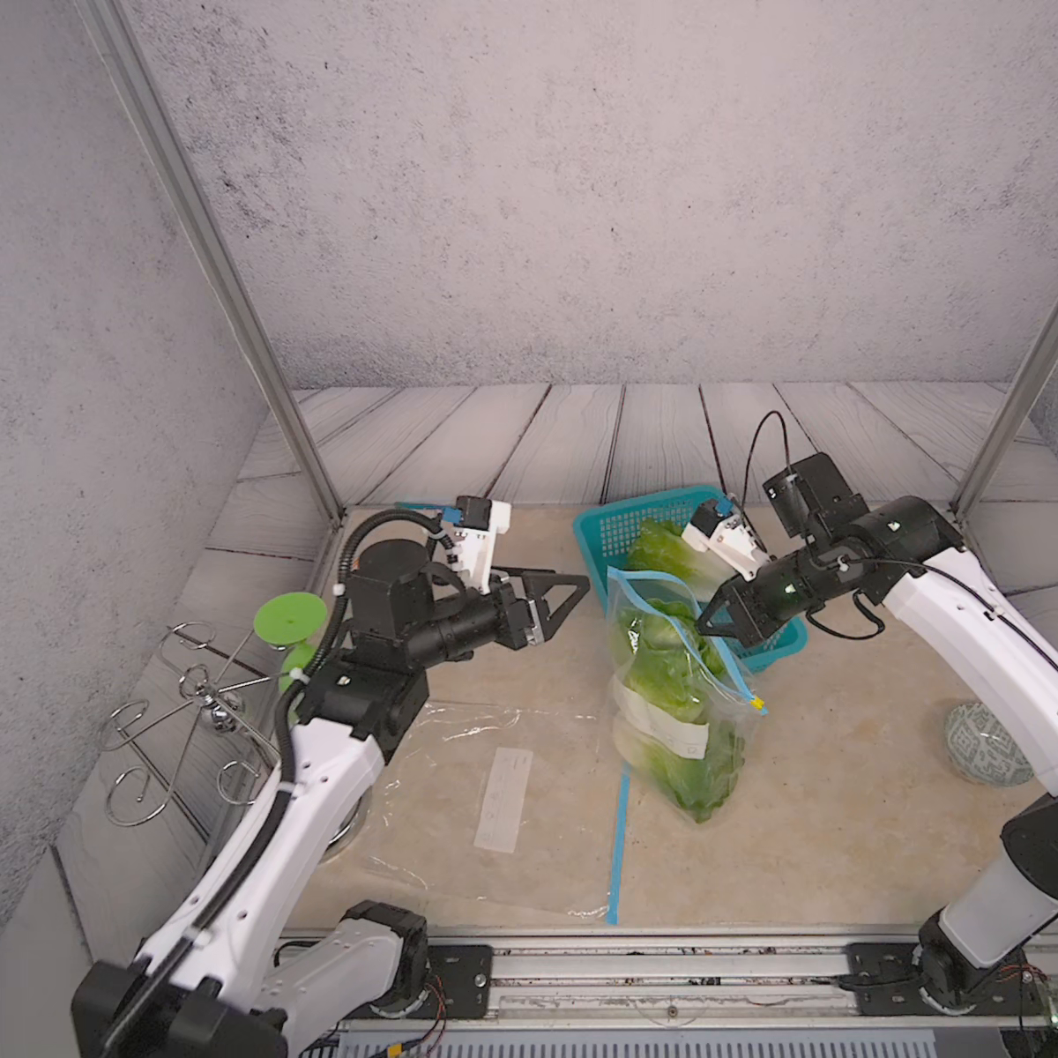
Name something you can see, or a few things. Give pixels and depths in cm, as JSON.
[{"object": "metal wire cup rack", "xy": [212, 691], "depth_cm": 64.8}]
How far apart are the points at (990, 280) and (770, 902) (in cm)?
89.7
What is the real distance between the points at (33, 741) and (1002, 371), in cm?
132.7
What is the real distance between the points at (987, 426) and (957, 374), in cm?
13.0
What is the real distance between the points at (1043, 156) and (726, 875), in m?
0.98
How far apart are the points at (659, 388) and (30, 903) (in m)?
0.98
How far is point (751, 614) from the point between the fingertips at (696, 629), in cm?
10.7
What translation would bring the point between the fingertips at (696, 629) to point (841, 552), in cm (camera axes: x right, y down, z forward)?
9.1, -8.3, -20.0
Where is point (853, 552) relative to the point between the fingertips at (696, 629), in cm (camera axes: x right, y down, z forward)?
9.6, -8.3, -21.1
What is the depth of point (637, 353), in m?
1.04
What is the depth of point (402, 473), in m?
1.22
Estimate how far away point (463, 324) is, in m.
1.00
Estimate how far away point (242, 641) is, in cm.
70.9
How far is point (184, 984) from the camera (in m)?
0.39
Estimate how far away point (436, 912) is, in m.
0.80
